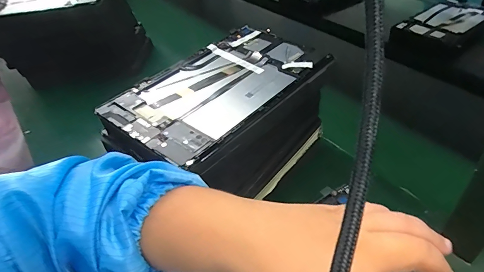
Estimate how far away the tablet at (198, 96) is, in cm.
37.1
